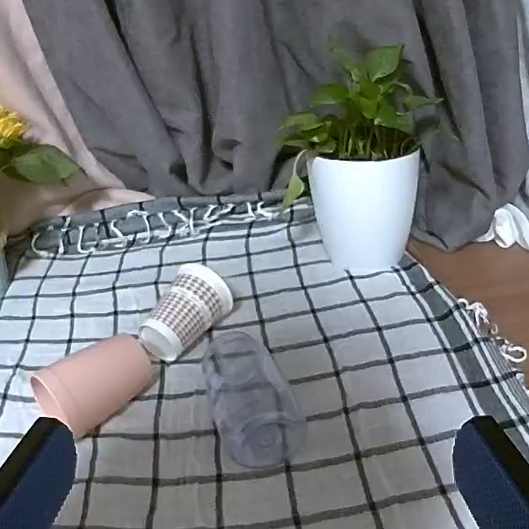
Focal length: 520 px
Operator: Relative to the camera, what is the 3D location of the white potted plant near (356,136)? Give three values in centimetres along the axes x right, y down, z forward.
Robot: (11.0, -17.2, 59.3)
